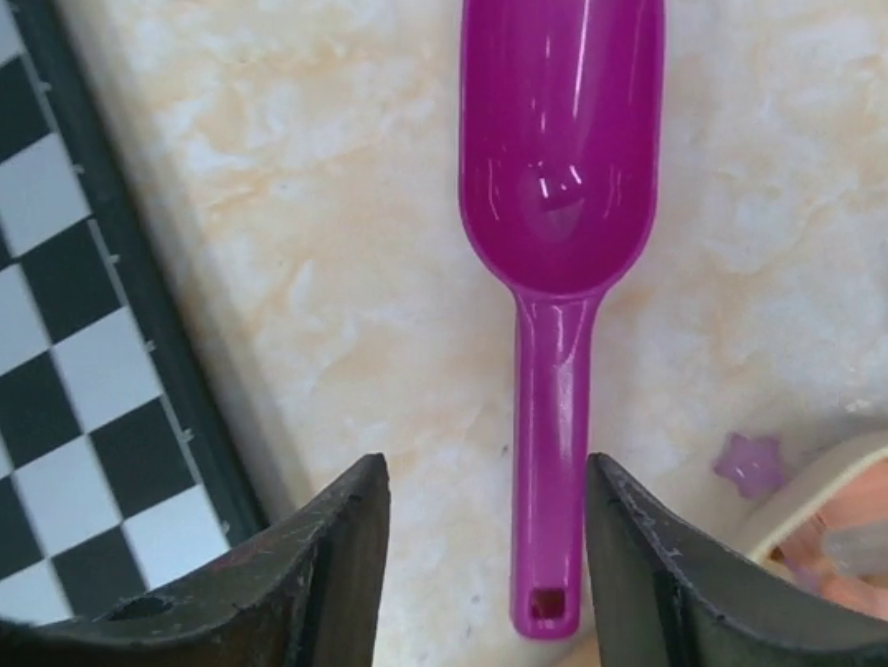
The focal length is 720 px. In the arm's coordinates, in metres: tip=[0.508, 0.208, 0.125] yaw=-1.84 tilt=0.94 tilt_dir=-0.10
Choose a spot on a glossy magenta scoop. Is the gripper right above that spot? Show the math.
Glossy magenta scoop: at (560, 132)
Spot straight below the gripper: (543, 450)
Gap right in the image ≈ 0.007 m
Gap up in the image ≈ 0.091 m
Image right, in the arm's axes = (cos(yaw), sin(yaw)) = (cos(-1.84), sin(-1.84)) = (-0.266, -0.964)
Image up, in the arm's axes = (-sin(yaw), cos(yaw)) = (0.964, -0.266)
Move = gap right × image right + gap up × image up = 0.007 × (-0.266, -0.964) + 0.091 × (0.964, -0.266) = (0.086, -0.031) m
Goal = tip + move = (0.508, 0.208) + (0.086, -0.031) = (0.594, 0.177) m
Length of the move = √(0.086² + (-0.031)²) = 0.091 m
Lined up (within 0.02 m)? 0.091 ≥ 0.02, so no
